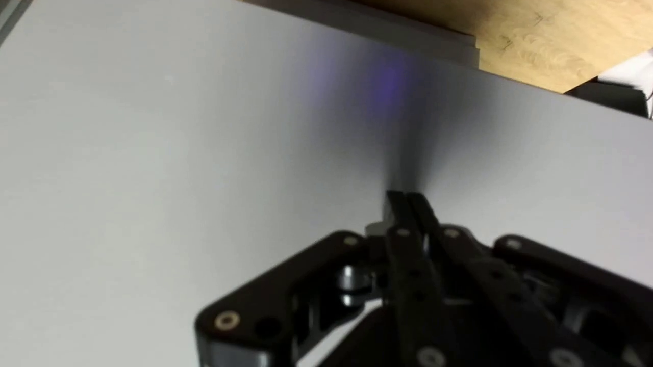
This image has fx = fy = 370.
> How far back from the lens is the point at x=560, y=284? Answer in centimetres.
10.7
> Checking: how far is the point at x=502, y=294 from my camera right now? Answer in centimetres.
9.0
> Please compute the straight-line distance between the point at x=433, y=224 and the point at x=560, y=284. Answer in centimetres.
4.4
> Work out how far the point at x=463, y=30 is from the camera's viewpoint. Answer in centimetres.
65.7
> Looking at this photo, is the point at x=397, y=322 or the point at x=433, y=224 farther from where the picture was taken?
point at x=433, y=224
